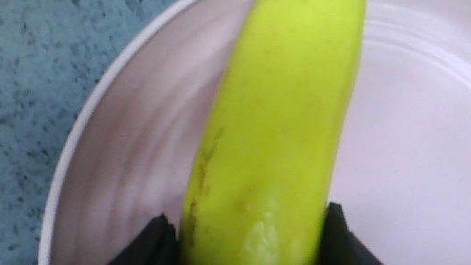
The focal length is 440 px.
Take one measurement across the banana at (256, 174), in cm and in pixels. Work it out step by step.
Real size ~ 3.7 cm
Endpoints: (193, 166), (329, 184)
Size in the image = sqrt((329 - 193)**2 + (184 - 166)**2) = 137 px
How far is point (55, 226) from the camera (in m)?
0.115
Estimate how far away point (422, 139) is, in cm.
15.9
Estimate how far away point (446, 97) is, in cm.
16.1
